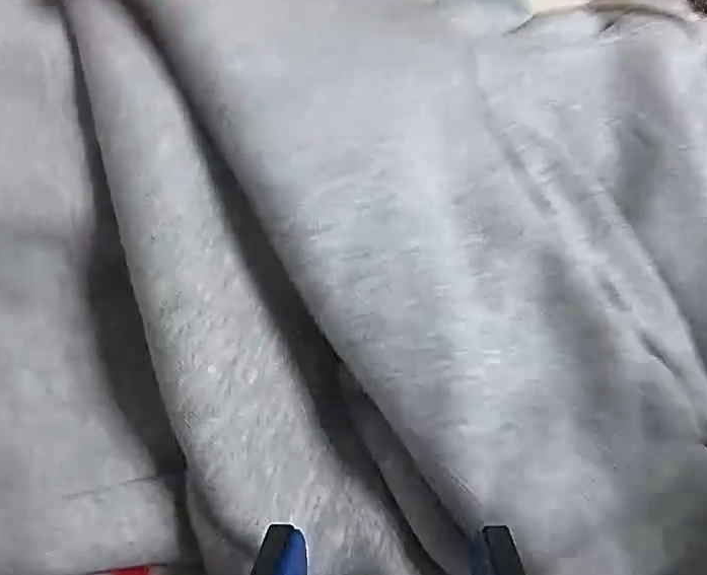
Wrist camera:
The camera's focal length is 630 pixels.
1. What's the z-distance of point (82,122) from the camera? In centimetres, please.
Around 17.0 centimetres
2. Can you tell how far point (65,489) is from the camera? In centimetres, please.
Around 13.3 centimetres
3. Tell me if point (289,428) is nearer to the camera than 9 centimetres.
No
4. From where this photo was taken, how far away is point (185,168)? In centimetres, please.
Around 16.0 centimetres
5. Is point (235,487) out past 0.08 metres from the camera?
Yes
